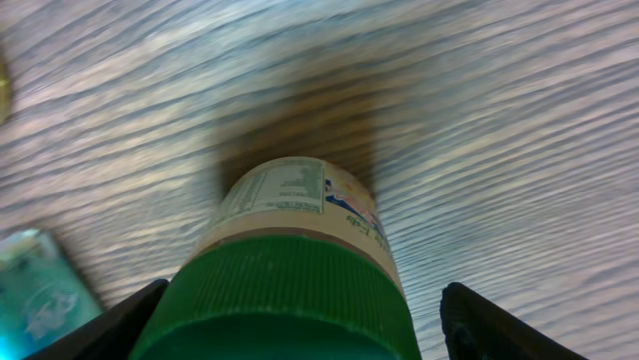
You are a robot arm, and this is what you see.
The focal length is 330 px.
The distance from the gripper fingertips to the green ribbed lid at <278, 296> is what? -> 3.2 cm.
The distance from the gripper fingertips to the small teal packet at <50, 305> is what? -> 12.3 cm.
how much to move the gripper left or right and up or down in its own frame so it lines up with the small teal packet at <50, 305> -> Left by 11.4 cm, down by 3.5 cm.
